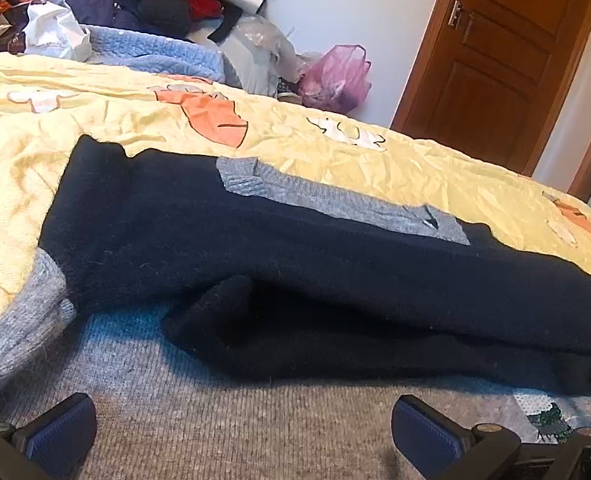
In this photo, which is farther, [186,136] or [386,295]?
[186,136]

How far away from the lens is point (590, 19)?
6.458 ft

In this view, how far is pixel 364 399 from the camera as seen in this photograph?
0.18 meters

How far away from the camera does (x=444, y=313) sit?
220 millimetres

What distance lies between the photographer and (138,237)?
180 millimetres

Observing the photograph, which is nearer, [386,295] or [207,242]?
[207,242]

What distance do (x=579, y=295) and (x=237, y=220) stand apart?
0.26 metres

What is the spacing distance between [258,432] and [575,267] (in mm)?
312

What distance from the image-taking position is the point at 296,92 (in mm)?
1931

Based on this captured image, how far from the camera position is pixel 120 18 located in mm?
1297

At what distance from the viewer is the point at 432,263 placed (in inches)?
10.51

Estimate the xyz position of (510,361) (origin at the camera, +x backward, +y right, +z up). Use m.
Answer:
(-0.225, 0.119, -0.062)

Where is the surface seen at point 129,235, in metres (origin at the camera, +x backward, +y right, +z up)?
(-0.181, -0.068, 0.003)

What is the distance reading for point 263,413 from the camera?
0.502ft

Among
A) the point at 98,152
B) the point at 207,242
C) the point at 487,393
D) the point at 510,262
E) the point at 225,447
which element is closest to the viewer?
the point at 225,447

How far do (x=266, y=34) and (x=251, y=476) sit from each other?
5.907ft

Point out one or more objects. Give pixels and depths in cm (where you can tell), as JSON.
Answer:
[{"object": "grey collar", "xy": [310, 196]}, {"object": "brown door", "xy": [513, 15], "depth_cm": 200.2}, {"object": "pink plastic bag", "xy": [339, 77], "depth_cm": 190.1}]
